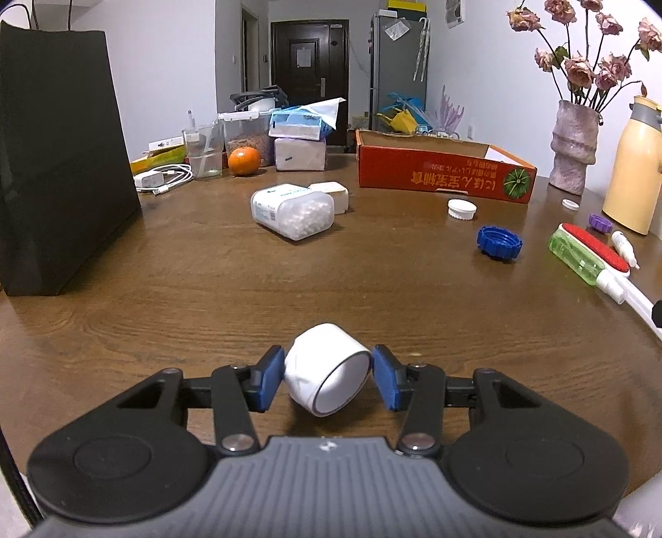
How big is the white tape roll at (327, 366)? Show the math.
Physical size ≈ 4.0 cm
Edge pixels: (299, 403), (349, 335)
Size in the image = √((349 − 299)² + (403 − 335)²) = 84 px
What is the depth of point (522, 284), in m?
0.266
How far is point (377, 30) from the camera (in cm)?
230.2
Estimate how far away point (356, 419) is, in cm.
15.9
